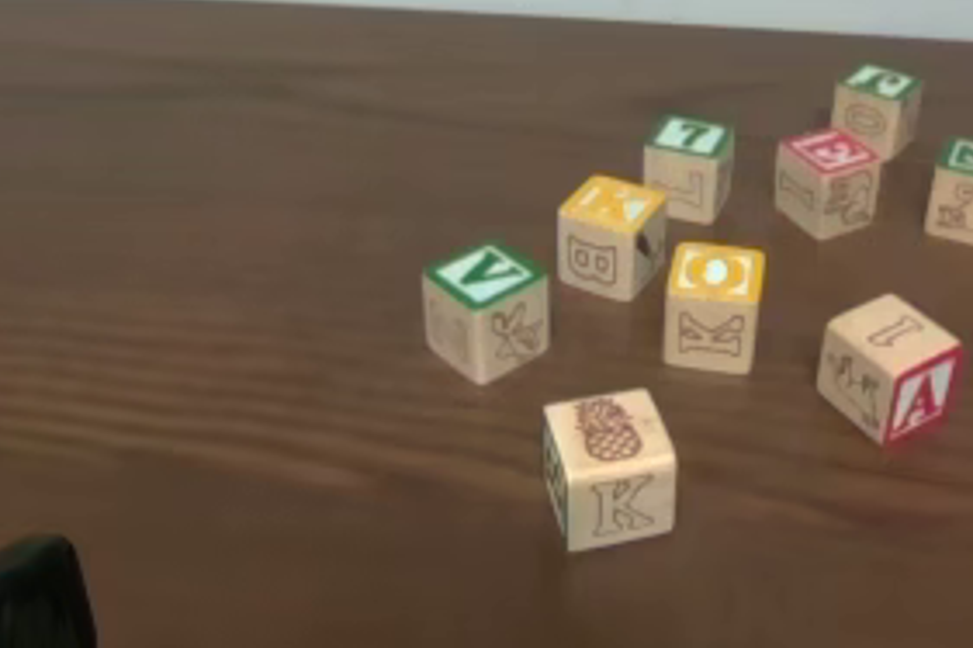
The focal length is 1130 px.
> To pick up the yellow-faced cube at (711, 306), how wide is it across?
2.9 cm
> Camera distance of the yellow-faced cube at (711, 306)?
35.9 cm
